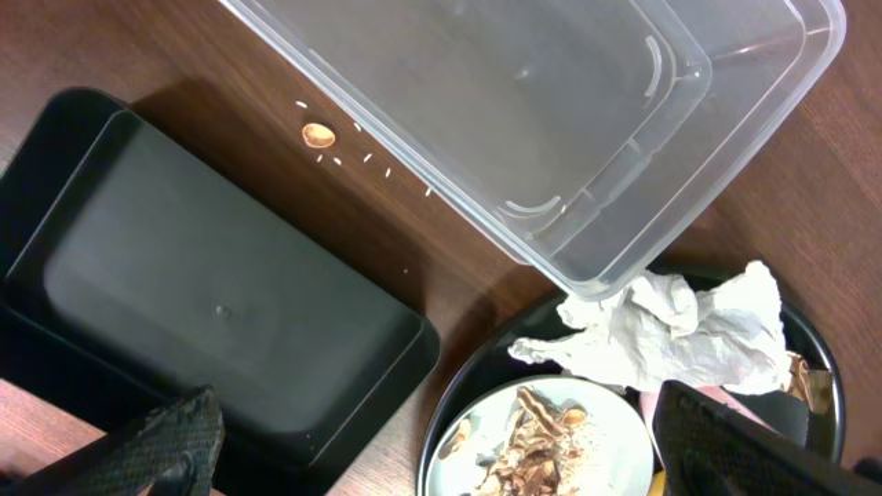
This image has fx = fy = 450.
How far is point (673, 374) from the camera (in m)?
0.32
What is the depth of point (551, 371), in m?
0.35
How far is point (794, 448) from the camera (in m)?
0.07
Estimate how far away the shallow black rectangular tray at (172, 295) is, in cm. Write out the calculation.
Actual span ≈ 17.9 cm
Edges: (103, 427), (260, 206)
Span in the image = √((260 - 103)² + (427 - 206)²) = 271 px
Depth = focal length × actual span / span in the image = 450 × 17.9 / 271 = 29.7 cm
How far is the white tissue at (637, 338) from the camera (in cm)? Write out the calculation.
Actual span ≈ 21.1 cm
Edges: (509, 350), (782, 325)
Span in the image = √((782 - 509)² + (350 - 325)²) = 274 px
Depth = focal length × actual span / span in the image = 450 × 21.1 / 274 = 34.7 cm
